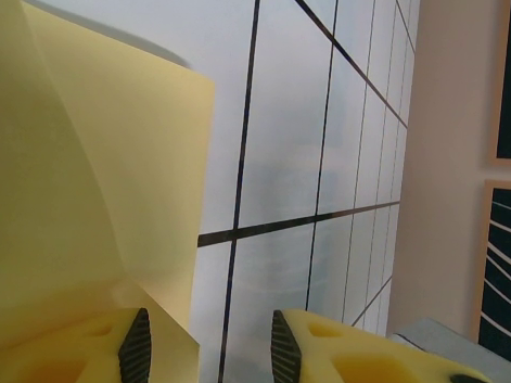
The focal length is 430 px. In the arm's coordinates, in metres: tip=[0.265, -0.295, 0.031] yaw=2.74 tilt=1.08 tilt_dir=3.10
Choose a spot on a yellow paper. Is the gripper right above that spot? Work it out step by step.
Yellow paper: pixel (58, 139)
Going straight down, the gripper lands at: (154, 311)
Gap right in the image ≈ -0.025 m
Gap up in the image ≈ 0.043 m
Image right, in the arm's axes = (cos(yaw), sin(yaw)) = (cos(2.74), sin(2.74)) = (-0.920, 0.391)
Image up, in the arm's axes = (-sin(yaw), cos(yaw)) = (-0.391, -0.920)
Move = gap right × image right + gap up × image up = -0.025 × (-0.920, 0.391) + 0.043 × (-0.391, -0.920) = (0.006, -0.049) m
Target = tip + move = (0.265, -0.295) + (0.006, -0.049) = (0.271, -0.344) m
Length of the move = √(0.006² + (-0.049)²) = 0.049 m
Lined up (within 0.02 m)? 0.049 ≥ 0.02, so no
